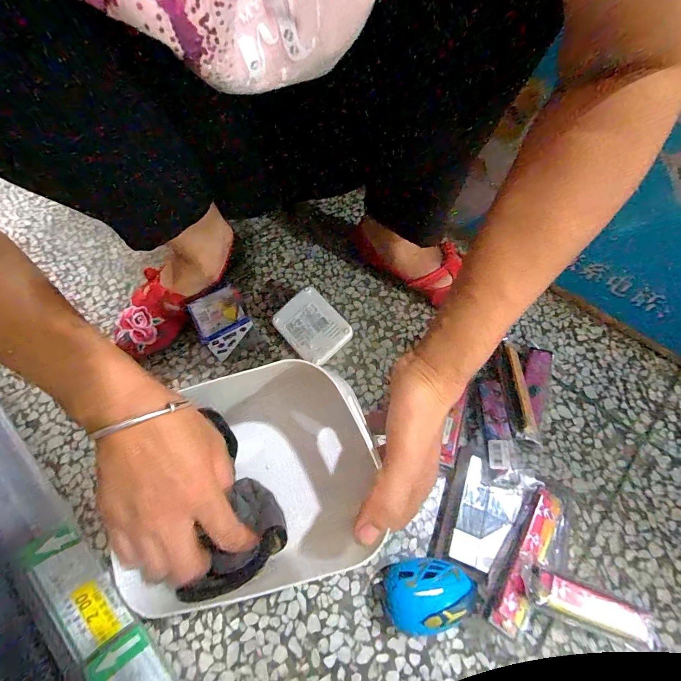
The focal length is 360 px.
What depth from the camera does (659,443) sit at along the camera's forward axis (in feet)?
1.356

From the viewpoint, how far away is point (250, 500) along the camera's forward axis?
29.5 centimetres

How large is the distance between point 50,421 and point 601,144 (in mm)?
583

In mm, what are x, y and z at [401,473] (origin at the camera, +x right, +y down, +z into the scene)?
(36, 79, 212)

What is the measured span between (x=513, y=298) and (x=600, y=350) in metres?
0.350

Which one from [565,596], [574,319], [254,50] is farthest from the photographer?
[574,319]

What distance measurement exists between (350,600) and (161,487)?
0.743 ft

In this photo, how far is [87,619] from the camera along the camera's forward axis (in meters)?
0.251

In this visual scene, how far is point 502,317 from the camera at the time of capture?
224mm

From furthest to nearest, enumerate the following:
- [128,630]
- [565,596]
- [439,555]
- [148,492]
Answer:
[439,555]
[565,596]
[128,630]
[148,492]

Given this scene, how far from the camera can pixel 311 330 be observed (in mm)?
452

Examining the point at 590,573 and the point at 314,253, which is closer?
the point at 590,573

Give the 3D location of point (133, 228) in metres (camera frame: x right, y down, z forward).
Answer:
(-0.205, -0.111, 0.353)

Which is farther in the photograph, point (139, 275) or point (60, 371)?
point (139, 275)

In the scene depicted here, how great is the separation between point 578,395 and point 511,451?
15.1 centimetres

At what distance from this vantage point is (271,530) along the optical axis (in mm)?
288

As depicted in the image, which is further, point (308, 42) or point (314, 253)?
point (314, 253)

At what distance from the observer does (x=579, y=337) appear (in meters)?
0.482

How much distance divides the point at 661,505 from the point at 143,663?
49.9 centimetres

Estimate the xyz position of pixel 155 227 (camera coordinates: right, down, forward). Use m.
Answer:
(-0.191, -0.117, 0.368)

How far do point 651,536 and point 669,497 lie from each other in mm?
51

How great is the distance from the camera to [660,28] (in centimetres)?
16.6

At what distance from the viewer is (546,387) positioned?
44.8cm
